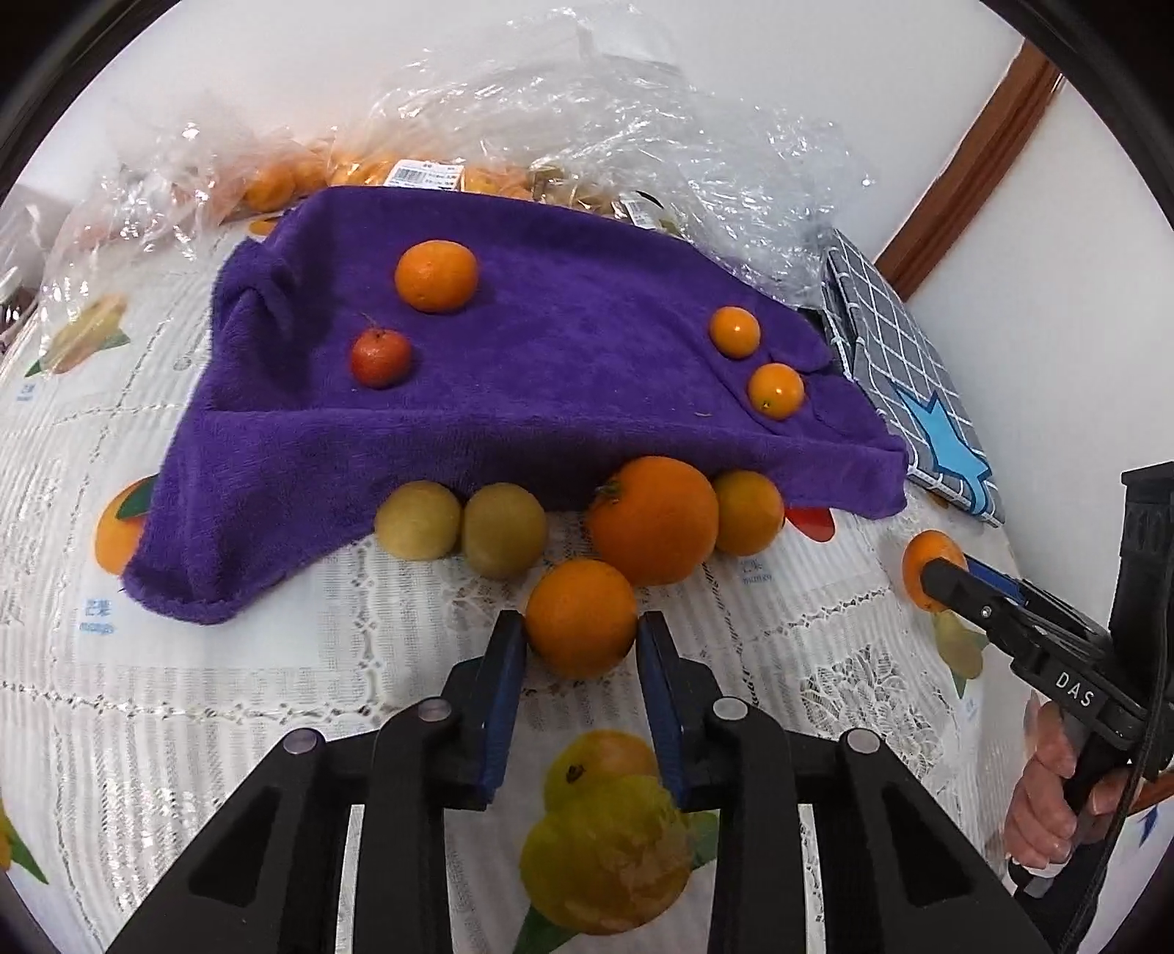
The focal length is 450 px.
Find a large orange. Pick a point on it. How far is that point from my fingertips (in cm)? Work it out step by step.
Where the fingertips would meet: at (578, 627), depth ≈ 13.1 cm
Large orange: at (654, 518), depth ≈ 13.1 cm
Ahead = object depth − fingertip depth = 13.1 − 13.1 = 0.0 cm
Right of the fingertips ≈ 2.2 cm
Down from the fingertips ≈ -3.2 cm
Straight-line distance = √(ahead² + right² + down²) = √(0.0² + 2.2² + (-3.2)²) = 3.9 cm
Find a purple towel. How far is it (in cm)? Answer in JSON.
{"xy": [580, 362], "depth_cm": 20.8}
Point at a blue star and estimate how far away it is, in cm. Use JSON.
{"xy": [952, 452], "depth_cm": 31.1}
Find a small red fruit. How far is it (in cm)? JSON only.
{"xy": [381, 356], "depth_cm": 14.9}
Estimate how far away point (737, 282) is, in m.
0.292
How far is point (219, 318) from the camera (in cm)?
12.0
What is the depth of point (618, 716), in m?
0.127
